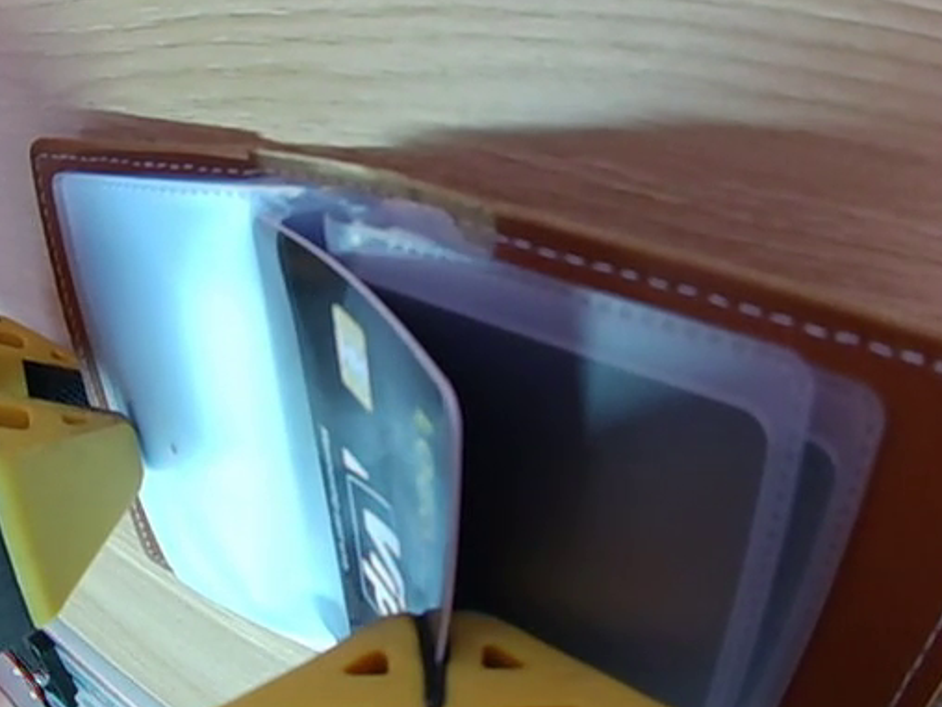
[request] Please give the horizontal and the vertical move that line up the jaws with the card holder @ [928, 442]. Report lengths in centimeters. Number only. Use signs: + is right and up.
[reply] (+5, +4)
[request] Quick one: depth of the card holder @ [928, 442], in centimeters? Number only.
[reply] 7
